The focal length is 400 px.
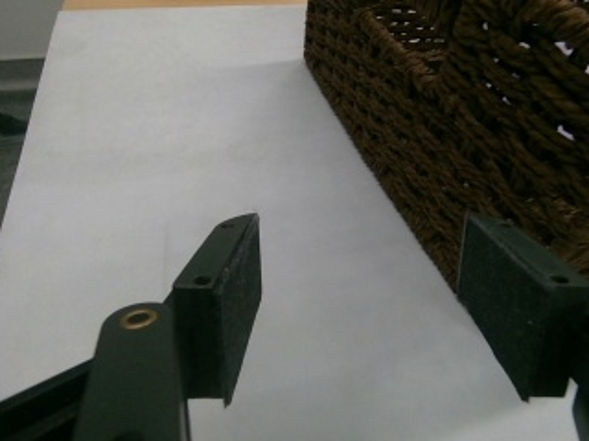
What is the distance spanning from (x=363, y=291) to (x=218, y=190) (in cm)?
9.6

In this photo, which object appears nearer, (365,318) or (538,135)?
(538,135)

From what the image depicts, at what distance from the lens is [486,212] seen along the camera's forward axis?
152 mm

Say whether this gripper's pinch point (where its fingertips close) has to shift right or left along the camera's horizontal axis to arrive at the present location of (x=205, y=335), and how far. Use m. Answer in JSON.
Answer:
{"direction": "left", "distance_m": 0.033}

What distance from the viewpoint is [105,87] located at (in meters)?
0.281

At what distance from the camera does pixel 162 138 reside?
0.809 feet

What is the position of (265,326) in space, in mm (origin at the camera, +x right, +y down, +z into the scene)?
(-12, 45, 169)

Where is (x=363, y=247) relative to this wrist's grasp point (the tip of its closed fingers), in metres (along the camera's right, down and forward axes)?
(0.017, 0.007, 0.088)

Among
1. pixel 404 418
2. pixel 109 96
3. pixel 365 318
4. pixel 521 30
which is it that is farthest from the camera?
pixel 109 96

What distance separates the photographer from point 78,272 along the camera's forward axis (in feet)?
0.595

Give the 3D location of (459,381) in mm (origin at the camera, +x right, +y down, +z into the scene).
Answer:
(66, 65, 156)

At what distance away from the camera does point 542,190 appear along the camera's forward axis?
125mm

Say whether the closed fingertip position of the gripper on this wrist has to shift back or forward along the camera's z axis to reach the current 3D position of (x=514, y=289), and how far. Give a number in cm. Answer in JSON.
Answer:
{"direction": "back", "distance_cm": 3.5}

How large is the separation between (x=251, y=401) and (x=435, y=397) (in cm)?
7.1

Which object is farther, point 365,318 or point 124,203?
point 124,203

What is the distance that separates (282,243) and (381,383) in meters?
0.079

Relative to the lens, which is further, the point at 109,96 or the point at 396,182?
the point at 109,96

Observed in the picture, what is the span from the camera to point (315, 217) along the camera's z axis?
21.1 centimetres

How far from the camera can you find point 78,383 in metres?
0.064

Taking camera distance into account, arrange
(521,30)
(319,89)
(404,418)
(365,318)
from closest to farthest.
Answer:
1. (521,30)
2. (404,418)
3. (365,318)
4. (319,89)

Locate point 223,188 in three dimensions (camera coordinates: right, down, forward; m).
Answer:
(-0.038, -0.018, 0.221)

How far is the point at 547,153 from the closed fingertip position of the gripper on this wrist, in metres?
0.069

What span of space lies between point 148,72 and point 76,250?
0.534 ft

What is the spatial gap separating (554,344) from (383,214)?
0.149 m

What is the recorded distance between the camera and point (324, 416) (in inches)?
5.74

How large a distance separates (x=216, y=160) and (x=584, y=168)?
0.181 m

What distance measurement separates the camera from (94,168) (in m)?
0.226
